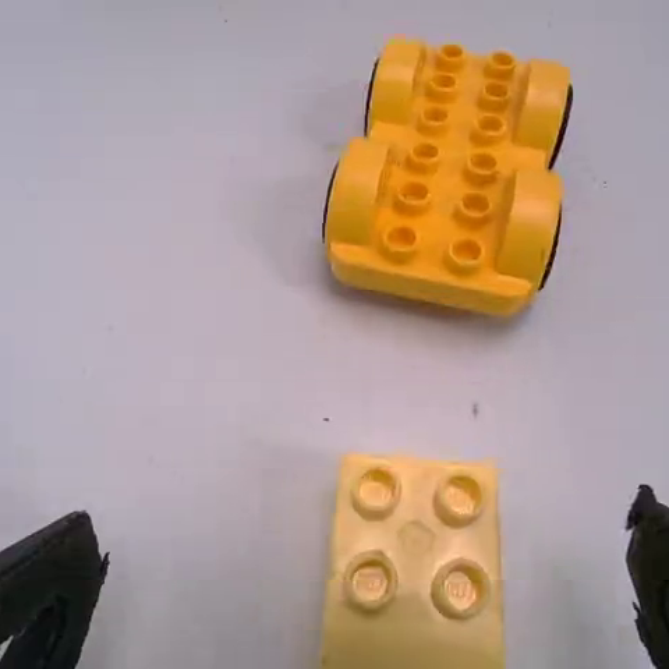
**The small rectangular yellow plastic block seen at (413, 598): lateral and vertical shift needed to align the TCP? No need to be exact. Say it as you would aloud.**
Right: one centimetre; down: one centimetre.

